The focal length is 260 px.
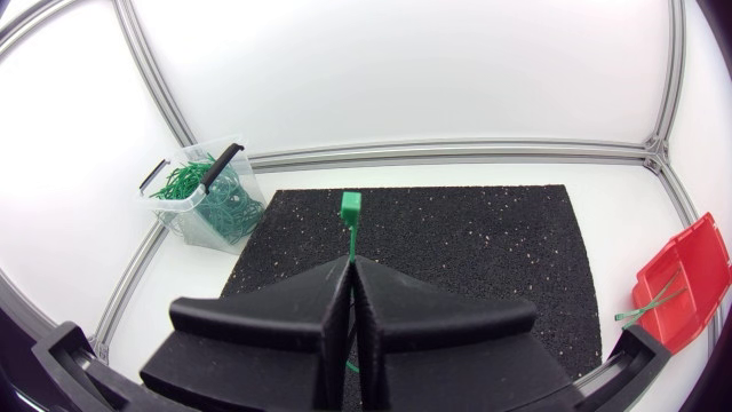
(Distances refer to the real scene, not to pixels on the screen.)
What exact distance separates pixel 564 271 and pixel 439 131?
36.9cm

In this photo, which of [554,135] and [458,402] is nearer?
[458,402]

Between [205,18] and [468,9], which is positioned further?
[205,18]

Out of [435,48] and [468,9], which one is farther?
[435,48]

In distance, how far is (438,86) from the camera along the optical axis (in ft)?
1.48

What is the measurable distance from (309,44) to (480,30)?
32.4 cm

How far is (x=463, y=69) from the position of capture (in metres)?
0.41

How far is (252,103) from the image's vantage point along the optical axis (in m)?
0.58

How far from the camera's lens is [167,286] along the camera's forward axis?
45.2cm

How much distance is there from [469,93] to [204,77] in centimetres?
63.3

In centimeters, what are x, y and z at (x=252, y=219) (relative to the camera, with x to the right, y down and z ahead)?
(-21.1, 5.3, 50.2)

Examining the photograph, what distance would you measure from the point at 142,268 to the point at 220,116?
1.568ft

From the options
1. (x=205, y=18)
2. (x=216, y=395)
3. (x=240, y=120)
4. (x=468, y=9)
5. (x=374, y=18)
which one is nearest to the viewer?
(x=216, y=395)

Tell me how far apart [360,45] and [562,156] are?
472 mm

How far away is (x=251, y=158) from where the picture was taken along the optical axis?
0.68 m

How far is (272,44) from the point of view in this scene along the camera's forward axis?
45.9cm

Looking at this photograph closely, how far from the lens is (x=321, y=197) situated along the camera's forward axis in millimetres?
518

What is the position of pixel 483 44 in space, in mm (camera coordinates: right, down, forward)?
(227, -264, 366)

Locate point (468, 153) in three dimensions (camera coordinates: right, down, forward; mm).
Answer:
(228, -79, 487)

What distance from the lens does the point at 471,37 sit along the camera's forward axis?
1.194 feet

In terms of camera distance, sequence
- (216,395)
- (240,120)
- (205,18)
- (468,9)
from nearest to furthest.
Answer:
(216,395) → (468,9) → (205,18) → (240,120)

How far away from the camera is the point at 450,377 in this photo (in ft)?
0.10

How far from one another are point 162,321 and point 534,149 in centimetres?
84.5
